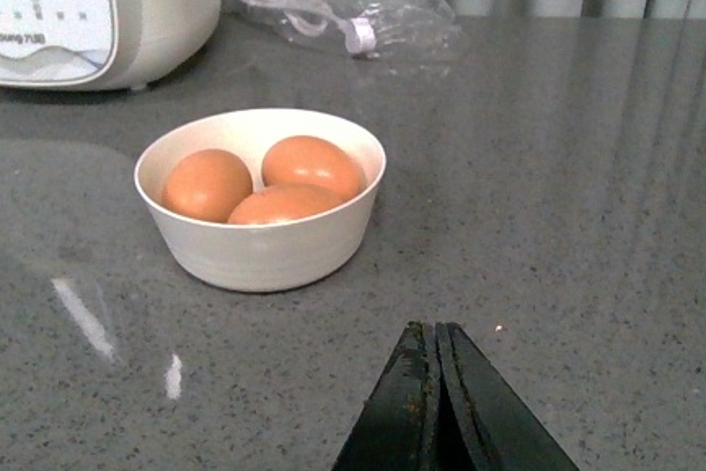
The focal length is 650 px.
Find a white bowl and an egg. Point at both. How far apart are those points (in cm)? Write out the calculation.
White bowl: pixel (277, 256), depth: about 27.8 cm
Egg: pixel (300, 158), depth: about 32.8 cm
Difference across the image: about 4.5 cm
Depth difference = 32.8 - 27.8 = 5.0 cm
Total distance = sqrt(difference across the image^2 + depth difference^2) = sqrt(4.5^2 + 5.0^2) = 6.7 cm
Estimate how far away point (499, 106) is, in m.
0.494
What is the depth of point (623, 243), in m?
0.337
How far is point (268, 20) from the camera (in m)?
0.666
